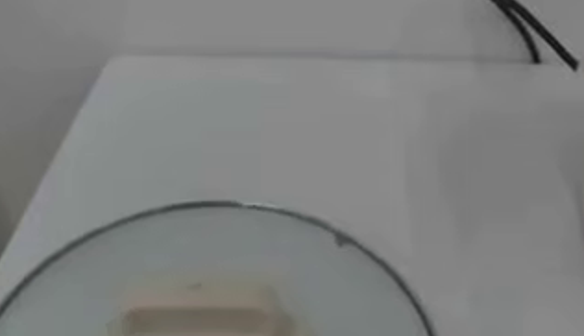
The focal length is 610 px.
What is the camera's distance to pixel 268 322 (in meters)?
0.323

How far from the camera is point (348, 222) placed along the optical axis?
0.459 meters

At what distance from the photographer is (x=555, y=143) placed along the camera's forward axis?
0.540 m

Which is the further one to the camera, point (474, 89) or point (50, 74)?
point (50, 74)

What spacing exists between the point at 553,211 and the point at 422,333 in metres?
0.168

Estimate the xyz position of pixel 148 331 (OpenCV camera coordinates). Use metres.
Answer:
(-0.079, 0.090, 0.325)

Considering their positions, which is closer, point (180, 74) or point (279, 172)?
point (279, 172)

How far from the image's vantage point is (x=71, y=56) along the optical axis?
25.69 inches

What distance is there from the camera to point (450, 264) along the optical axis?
42.8 cm

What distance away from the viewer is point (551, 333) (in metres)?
0.384

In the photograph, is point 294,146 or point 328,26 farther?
point 328,26

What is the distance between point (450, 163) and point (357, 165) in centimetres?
7.8

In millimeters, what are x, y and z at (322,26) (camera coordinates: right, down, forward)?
(30, -142, 632)

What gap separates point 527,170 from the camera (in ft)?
1.674

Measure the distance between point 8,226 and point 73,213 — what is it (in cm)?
40.1

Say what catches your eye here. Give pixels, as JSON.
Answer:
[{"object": "flat glass lid", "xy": [58, 335]}]

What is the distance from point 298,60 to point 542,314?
36.0 cm

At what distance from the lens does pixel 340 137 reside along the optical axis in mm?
542
